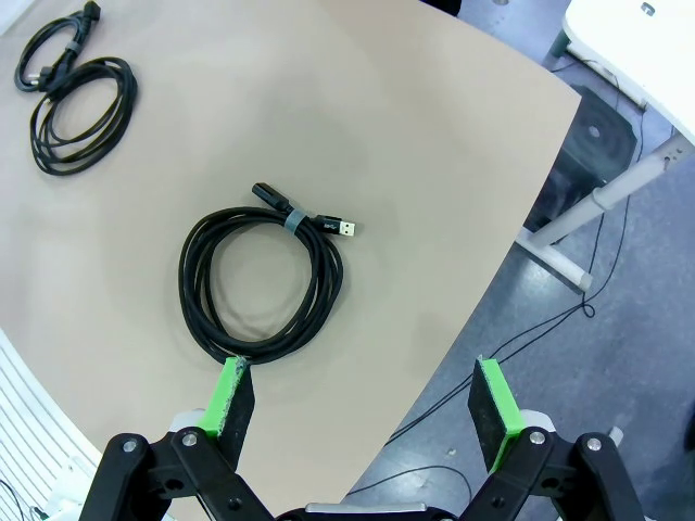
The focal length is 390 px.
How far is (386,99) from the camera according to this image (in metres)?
0.356

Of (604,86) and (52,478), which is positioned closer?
(52,478)

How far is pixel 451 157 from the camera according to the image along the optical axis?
1.125 ft

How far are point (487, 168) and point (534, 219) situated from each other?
3.279 ft

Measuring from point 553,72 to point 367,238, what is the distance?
154.5 centimetres

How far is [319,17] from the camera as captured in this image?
0.379m

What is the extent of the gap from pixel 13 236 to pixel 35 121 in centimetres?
14.5

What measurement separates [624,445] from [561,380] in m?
0.411

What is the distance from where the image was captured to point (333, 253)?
0.320 meters

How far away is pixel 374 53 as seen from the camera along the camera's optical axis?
367 mm

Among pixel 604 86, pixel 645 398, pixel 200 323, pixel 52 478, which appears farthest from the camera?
pixel 604 86

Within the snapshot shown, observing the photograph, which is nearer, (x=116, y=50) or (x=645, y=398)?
(x=116, y=50)

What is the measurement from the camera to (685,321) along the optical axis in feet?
3.751

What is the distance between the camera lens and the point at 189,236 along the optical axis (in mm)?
307

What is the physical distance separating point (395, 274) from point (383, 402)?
10.6 cm

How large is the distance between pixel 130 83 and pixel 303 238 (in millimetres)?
283

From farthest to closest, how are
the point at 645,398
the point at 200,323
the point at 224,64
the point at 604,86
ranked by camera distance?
the point at 604,86, the point at 645,398, the point at 224,64, the point at 200,323

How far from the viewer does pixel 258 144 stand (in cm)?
35.0

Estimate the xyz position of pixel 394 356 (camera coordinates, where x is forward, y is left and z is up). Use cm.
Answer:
(31.2, -3.7, -7.1)

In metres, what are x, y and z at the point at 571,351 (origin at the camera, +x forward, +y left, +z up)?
(1.158, -0.753, -0.278)

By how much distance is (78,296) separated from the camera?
0.328m

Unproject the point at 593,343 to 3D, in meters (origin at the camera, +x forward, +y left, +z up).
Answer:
(1.157, -0.846, -0.258)

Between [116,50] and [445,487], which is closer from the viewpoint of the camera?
[116,50]
